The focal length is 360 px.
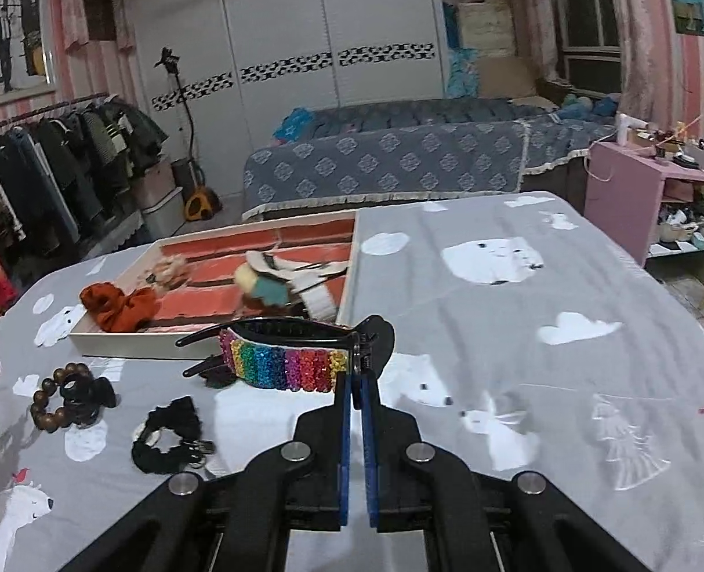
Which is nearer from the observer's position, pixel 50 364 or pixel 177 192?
pixel 50 364

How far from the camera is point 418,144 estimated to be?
1.41 meters

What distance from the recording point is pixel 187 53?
8.817 feet

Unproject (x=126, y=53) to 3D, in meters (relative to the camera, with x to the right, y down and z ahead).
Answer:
(-2.242, -2.351, 2.479)

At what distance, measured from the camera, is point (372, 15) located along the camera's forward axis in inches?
102.62

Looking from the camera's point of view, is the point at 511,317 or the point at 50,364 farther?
the point at 50,364

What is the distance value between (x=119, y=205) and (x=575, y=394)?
2689mm

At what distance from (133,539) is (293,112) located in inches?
125.78

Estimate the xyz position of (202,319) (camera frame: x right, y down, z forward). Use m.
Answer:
(-0.163, 0.035, 0.365)

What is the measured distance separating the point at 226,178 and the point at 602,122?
3293 mm

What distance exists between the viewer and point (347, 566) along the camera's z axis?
144 mm

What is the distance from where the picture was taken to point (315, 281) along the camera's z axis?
282 millimetres

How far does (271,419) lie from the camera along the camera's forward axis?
0.792 ft

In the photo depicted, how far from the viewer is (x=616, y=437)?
170mm

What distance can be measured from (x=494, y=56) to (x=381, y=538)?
3.85 metres

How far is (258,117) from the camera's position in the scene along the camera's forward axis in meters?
3.10
